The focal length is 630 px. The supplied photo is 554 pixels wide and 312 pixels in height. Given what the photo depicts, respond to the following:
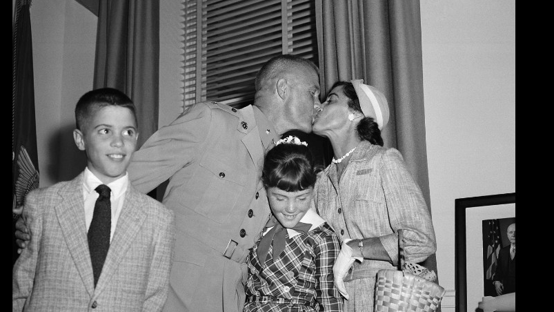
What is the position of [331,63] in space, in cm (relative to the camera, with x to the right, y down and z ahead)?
(24, -41, 284)

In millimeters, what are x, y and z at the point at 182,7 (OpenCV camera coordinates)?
(-407, -639, 2745)

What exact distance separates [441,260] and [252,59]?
1.21 m

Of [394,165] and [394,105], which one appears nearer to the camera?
[394,165]

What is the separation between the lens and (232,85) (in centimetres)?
303

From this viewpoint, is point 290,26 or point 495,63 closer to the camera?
point 495,63

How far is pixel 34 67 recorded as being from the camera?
2205 mm

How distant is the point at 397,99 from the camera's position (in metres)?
2.67

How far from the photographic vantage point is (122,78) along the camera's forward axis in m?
2.65

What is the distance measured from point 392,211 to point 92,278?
100 cm

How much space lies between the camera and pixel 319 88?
244cm

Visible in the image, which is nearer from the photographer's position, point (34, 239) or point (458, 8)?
point (34, 239)

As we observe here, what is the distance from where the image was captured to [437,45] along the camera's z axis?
264 centimetres

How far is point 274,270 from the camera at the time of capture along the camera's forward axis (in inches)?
79.4

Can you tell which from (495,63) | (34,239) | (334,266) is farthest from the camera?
(495,63)

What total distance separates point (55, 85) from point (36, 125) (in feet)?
0.52

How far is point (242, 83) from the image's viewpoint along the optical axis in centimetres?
302

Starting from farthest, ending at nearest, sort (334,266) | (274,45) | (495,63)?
(274,45) → (495,63) → (334,266)

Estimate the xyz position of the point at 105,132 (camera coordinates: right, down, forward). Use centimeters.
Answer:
(-47, -7, 175)

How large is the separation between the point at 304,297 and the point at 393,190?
1.55 ft

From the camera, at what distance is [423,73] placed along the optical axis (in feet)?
8.80

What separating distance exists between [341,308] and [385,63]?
3.87 ft

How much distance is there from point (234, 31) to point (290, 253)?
4.06 ft
